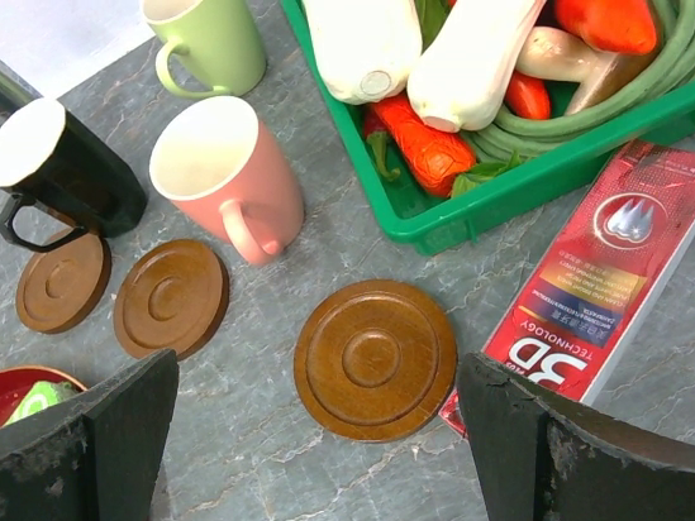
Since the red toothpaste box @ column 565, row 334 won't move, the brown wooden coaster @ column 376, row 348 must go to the right in the image to meet it.
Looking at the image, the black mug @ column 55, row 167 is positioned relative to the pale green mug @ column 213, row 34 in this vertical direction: down.
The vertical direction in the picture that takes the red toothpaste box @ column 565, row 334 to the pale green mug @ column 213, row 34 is up.
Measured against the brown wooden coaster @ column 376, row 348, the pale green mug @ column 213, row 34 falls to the left in the image.
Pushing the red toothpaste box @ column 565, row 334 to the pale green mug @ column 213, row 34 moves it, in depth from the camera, farther
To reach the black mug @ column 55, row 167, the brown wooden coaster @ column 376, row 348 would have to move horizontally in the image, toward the left.
